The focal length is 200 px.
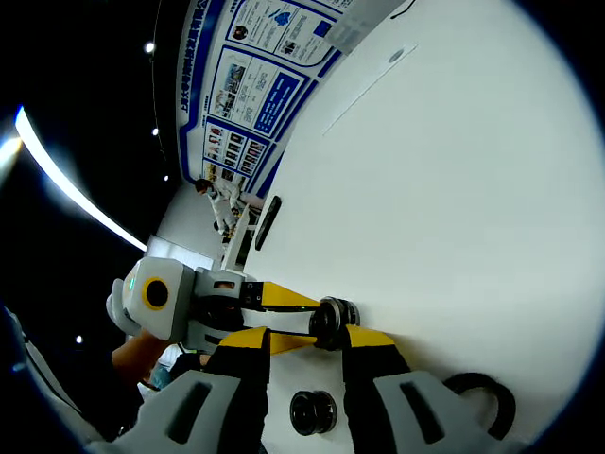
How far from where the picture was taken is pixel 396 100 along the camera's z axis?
0.183m

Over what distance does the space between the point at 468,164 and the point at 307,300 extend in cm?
14.7

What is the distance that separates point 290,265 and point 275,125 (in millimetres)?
2469

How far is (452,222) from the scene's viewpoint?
3.61 inches

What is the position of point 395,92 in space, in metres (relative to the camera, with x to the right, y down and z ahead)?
(0.114, -0.182, 0.189)

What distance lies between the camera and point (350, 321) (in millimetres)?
128

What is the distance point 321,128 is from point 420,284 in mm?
448

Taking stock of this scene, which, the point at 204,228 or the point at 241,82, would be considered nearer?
the point at 241,82

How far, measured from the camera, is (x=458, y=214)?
8.9cm

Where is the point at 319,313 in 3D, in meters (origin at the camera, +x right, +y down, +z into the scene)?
(0.010, 0.059, 0.141)

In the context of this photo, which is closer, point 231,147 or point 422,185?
point 422,185

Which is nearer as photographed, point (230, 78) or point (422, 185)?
point (422, 185)

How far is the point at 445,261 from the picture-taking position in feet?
0.291

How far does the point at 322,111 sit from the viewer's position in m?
0.519

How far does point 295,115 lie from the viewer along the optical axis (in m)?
2.096

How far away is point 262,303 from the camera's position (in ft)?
0.485

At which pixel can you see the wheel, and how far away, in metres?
(336,316), 0.129 metres

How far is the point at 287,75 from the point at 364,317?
227.5 cm
